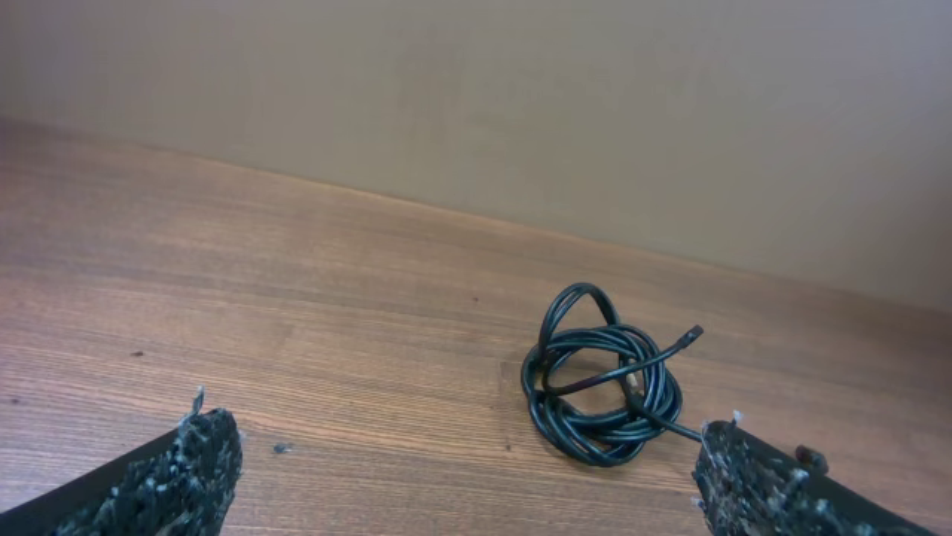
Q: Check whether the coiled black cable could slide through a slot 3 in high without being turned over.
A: Yep
